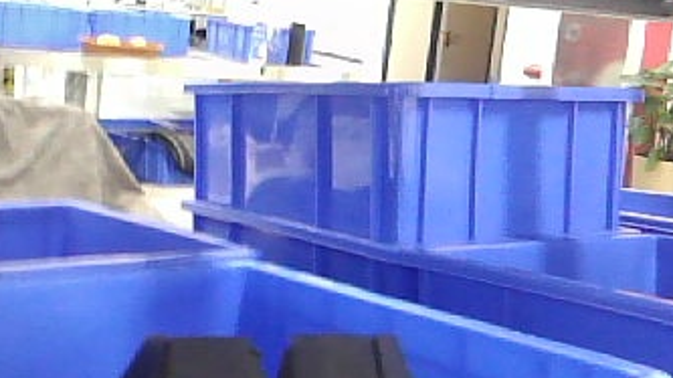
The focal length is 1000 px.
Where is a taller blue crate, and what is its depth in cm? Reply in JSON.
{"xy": [409, 164], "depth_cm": 92.9}
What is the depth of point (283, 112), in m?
1.065
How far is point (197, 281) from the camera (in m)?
0.754
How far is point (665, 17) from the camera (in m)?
1.651
